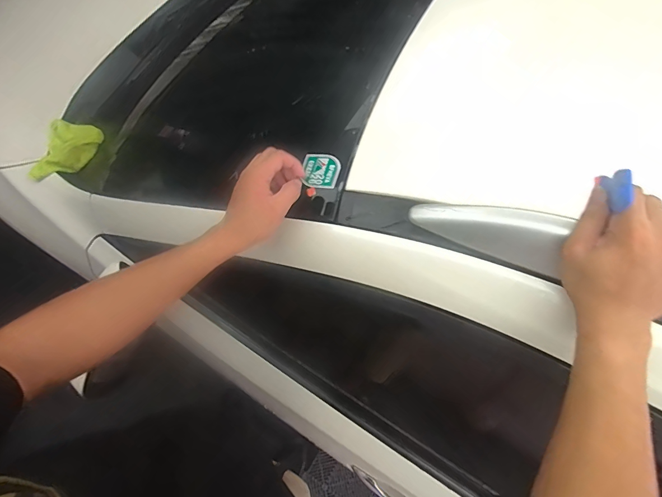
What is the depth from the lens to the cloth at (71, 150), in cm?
99.0
